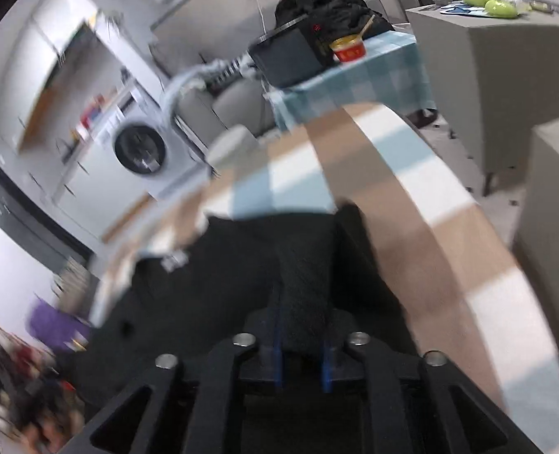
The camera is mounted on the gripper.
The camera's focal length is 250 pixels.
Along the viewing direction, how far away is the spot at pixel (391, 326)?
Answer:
0.138 m
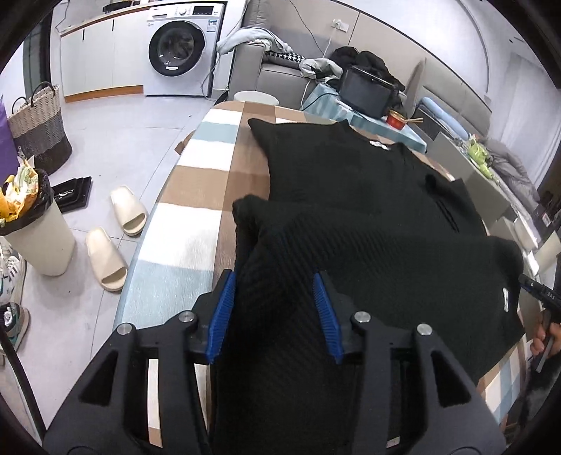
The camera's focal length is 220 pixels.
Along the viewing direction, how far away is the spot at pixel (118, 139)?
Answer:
1.056 m
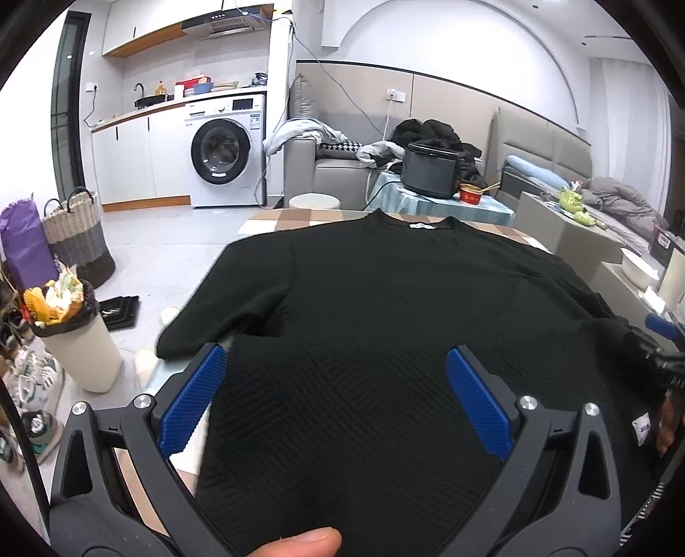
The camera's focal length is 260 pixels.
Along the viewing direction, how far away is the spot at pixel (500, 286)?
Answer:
0.358 m
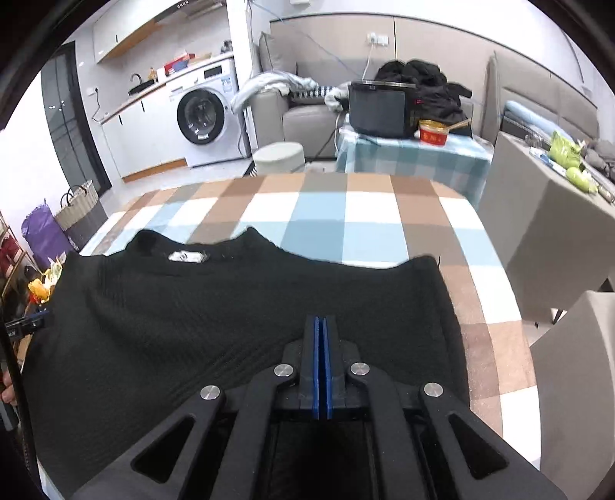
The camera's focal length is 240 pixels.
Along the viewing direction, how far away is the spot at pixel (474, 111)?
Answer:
1.561 m
